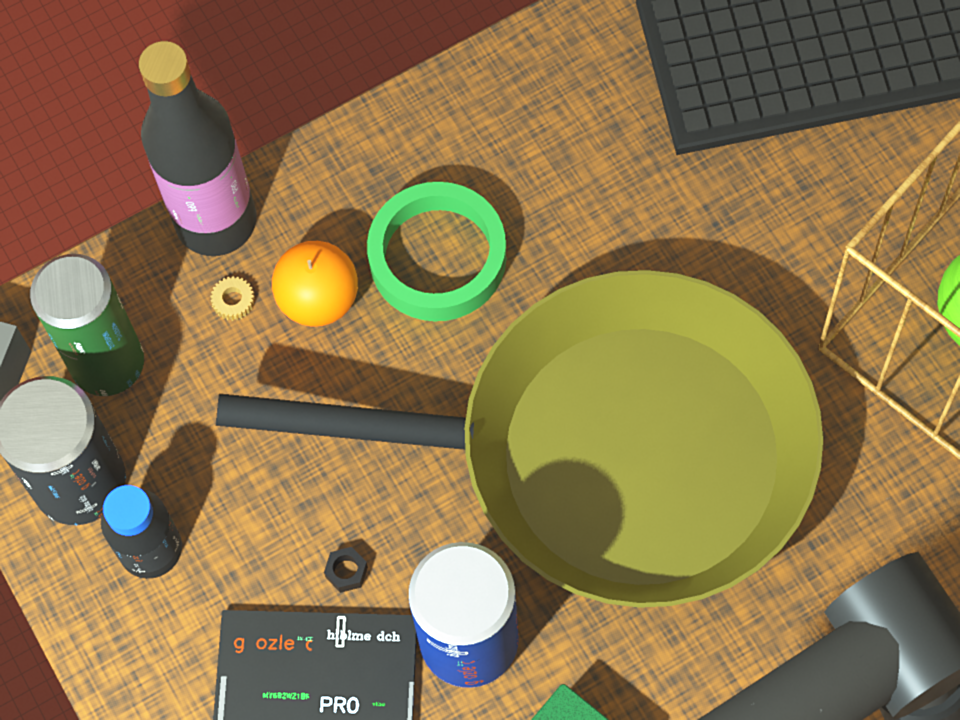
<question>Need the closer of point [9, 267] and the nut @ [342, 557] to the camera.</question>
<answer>The nut @ [342, 557] sits closer.</answer>
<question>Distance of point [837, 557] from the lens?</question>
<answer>Its depth is about 1.53 meters.</answer>
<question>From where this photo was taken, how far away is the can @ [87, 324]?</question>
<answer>The can @ [87, 324] sits about 1.47 meters away.</answer>
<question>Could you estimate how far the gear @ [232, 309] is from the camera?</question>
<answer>It's 1.60 meters away.</answer>
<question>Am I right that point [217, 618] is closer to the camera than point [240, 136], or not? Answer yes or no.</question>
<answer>Yes</answer>
